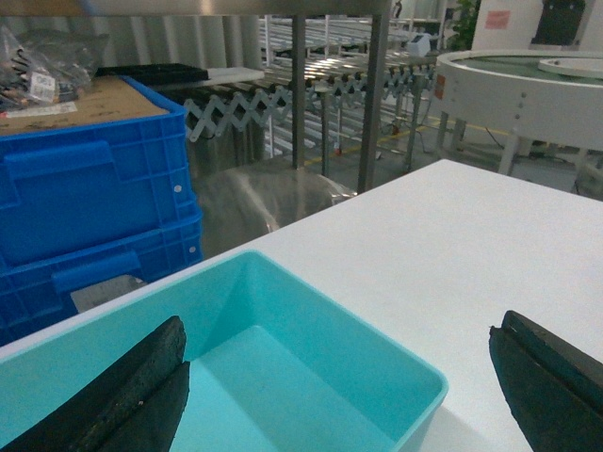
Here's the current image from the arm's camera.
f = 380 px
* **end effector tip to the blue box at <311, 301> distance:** 0.248m
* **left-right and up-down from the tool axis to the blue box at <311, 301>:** left 0.007m, down 0.157m
